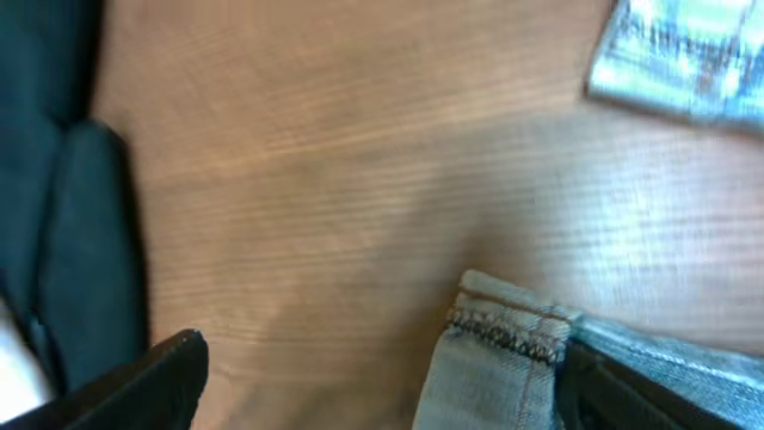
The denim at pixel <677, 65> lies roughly 0.125m from the fingertips.
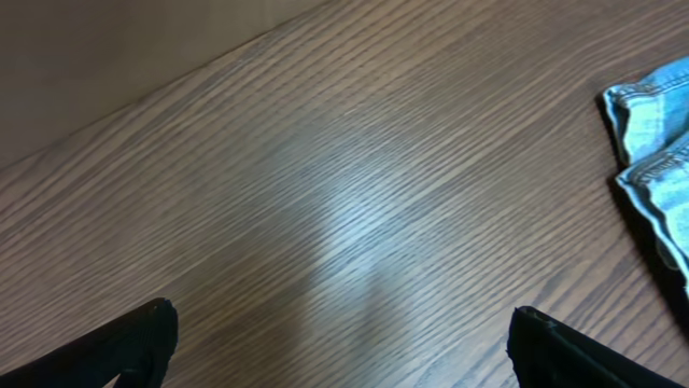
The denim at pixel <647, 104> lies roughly 0.286m from the fingertips.
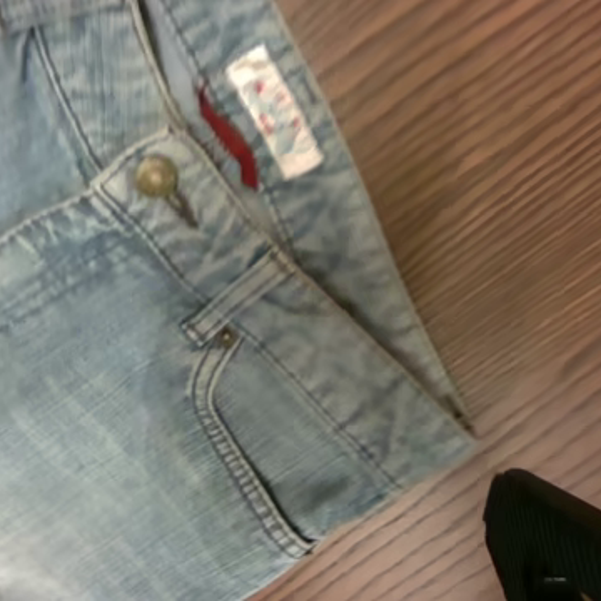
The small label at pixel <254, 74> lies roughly 0.179m from the fingertips.
